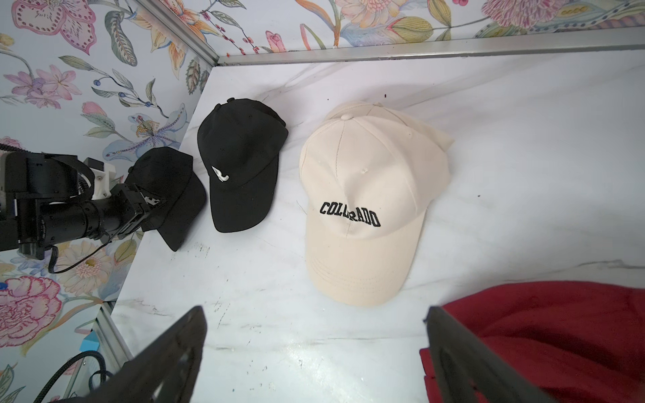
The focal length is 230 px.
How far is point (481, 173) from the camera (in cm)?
27.9
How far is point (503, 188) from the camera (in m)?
0.265
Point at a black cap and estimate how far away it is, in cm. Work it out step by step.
Pixel: (162, 174)
Opposite edges: (151, 149), (184, 239)
Size in pixels = sqrt((184 - 151)^2 + (239 - 149)^2) = 96 px
Actual size ≈ 20.9 cm
Distance from the camera = focal length * actual size / size in pixels = 230 * 20.9 / 96 = 50.1 cm
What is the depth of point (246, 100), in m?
0.420
